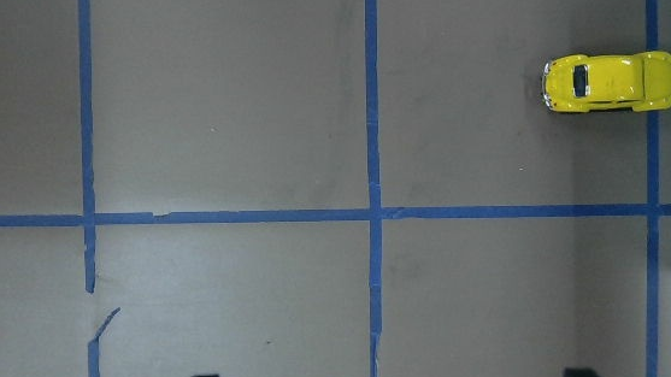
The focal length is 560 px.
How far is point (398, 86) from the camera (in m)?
0.48
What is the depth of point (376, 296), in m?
0.48
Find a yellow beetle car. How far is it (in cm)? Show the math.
Position in the image: (637, 82)
Edges: (608, 55), (611, 108)
Apparent size = sqrt((611 - 608)^2 + (108 - 55)^2) = 53 px
True size ≈ 4.3 cm
Depth = focal length * true size / apparent size = 560 * 4.3 / 53 = 45.4 cm
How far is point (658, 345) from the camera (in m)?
0.48
